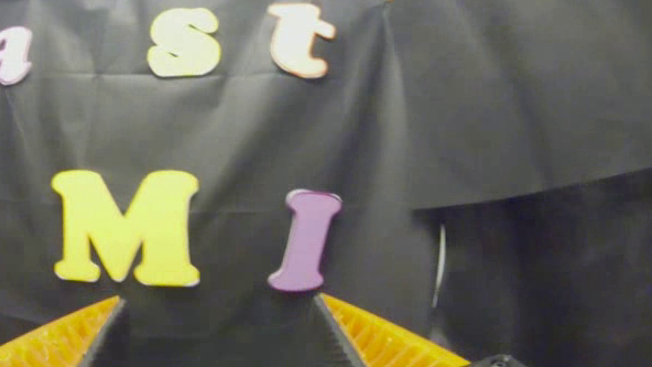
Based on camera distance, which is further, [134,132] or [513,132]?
[134,132]

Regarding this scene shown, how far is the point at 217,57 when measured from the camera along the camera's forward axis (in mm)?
806

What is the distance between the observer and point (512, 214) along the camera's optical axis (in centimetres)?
67.1

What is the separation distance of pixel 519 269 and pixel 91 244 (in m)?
0.95

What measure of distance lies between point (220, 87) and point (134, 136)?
0.827 feet

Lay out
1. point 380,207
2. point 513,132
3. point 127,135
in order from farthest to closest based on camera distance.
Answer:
1. point 380,207
2. point 127,135
3. point 513,132

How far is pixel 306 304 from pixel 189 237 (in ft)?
1.14

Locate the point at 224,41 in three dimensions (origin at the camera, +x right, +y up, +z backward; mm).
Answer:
(-249, 426, -830)

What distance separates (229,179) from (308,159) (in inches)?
7.83

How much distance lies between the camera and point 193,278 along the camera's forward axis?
2.475 ft

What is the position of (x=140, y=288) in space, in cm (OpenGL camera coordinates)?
(-41.5, -29.3, -71.5)

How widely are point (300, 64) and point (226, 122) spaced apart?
10.18 inches

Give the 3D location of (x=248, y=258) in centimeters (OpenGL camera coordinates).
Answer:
(-17.4, -20.2, -80.0)

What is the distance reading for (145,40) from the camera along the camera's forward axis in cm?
76.7

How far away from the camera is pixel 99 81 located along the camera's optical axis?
71.6 centimetres

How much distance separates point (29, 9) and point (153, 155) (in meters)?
0.71

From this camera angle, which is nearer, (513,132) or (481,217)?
(513,132)

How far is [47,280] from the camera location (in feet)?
2.09

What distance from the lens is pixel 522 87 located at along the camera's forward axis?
0.55m

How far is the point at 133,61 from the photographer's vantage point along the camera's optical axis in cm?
75.1

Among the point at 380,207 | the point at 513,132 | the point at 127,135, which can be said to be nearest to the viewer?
the point at 513,132

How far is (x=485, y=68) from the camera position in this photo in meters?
0.64

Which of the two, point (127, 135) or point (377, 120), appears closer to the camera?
point (127, 135)
